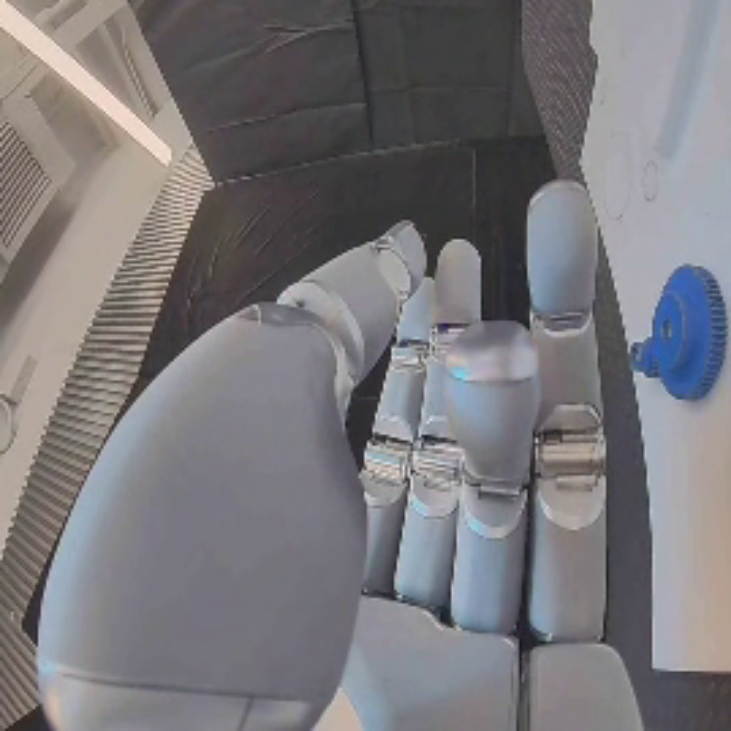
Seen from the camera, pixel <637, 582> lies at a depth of 20.9 cm.
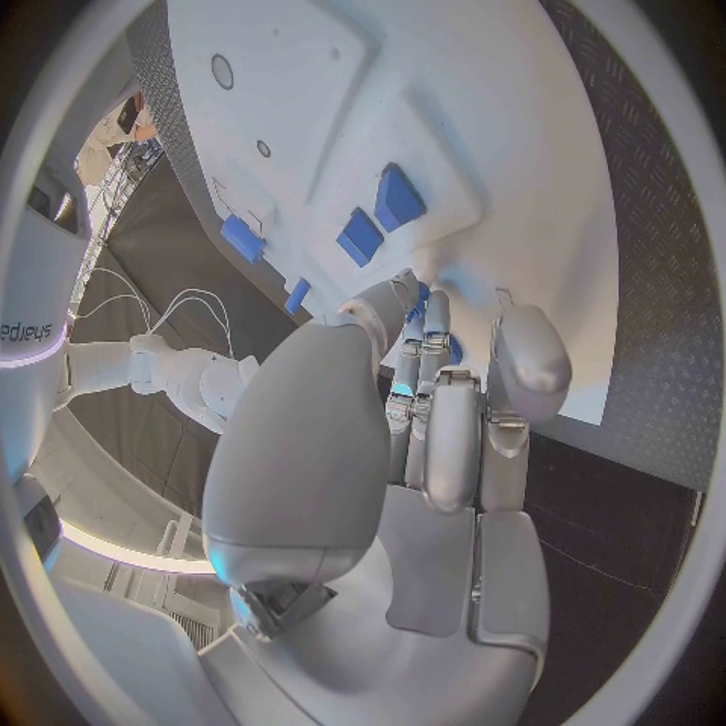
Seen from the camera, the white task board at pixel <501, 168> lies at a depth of 5.3 cm.
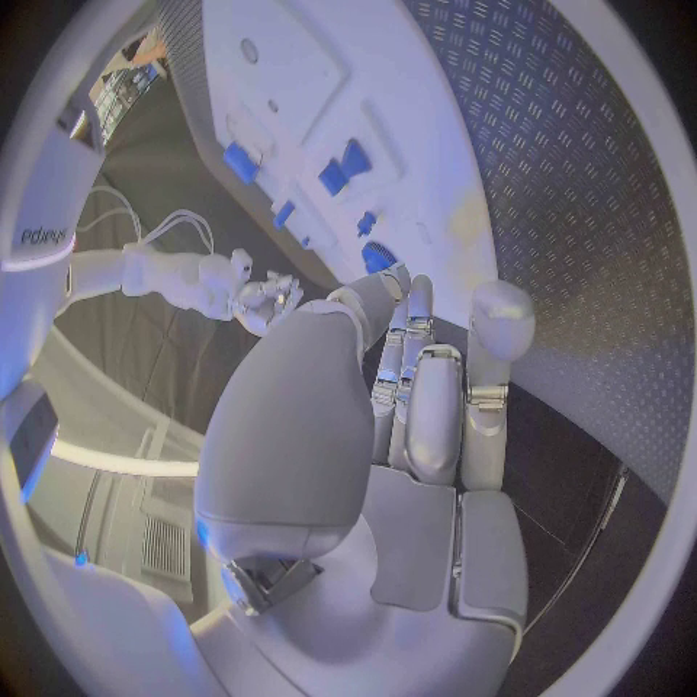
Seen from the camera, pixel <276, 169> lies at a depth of 23.2 cm.
